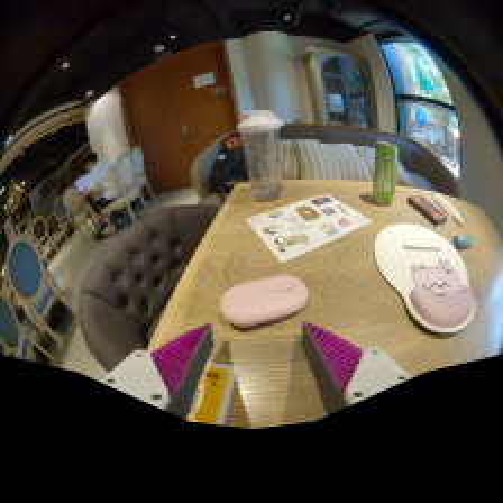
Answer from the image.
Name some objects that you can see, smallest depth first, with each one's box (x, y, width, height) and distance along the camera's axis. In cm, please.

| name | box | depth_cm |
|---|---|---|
| yellow card | [186, 362, 48, 62] | 14.7 |
| pink computer mouse | [220, 276, 88, 52] | 22.1 |
| green can | [373, 141, 27, 66] | 33.9 |
| clear plastic bottle | [238, 110, 47, 90] | 34.5 |
| sticker sheet | [247, 193, 124, 70] | 35.4 |
| brown tufted chair | [79, 204, 139, 167] | 49.0 |
| striped pillow | [294, 139, 79, 43] | 101.9 |
| striped pillow | [355, 146, 58, 40] | 105.6 |
| black backpack | [209, 132, 40, 72] | 113.4 |
| striped pillow | [278, 139, 23, 41] | 114.1 |

